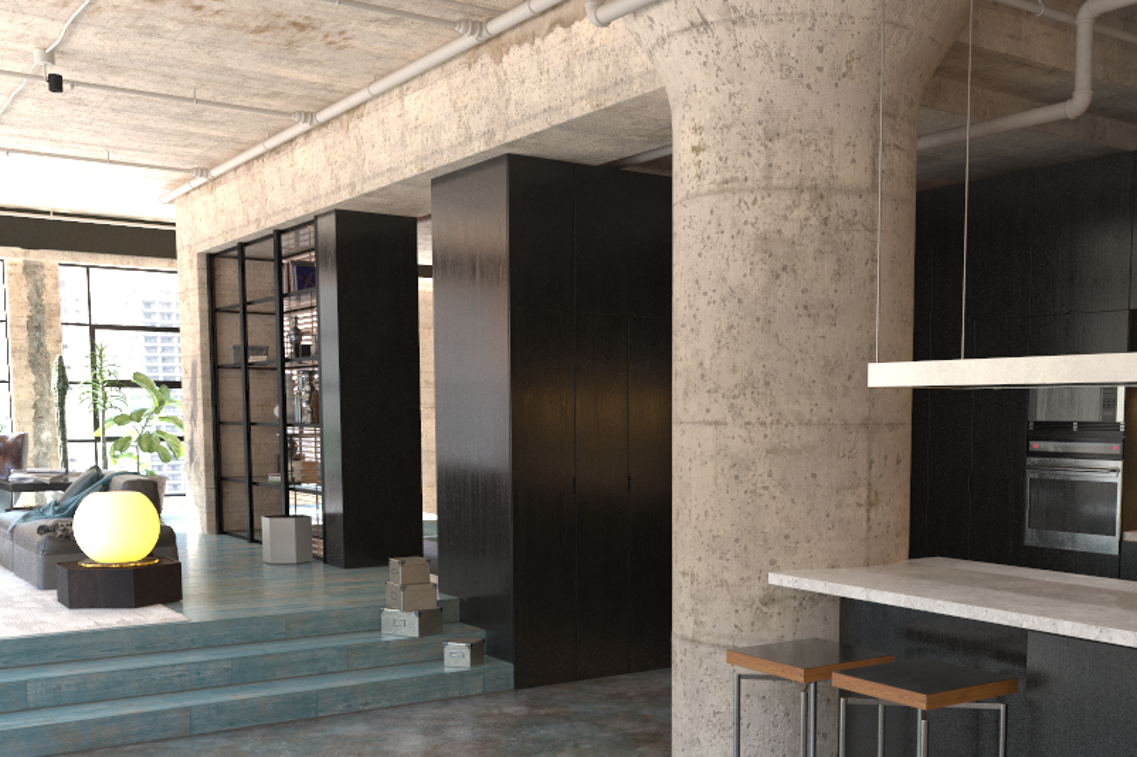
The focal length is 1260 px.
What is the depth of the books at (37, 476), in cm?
994.6
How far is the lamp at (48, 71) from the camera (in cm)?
727.2
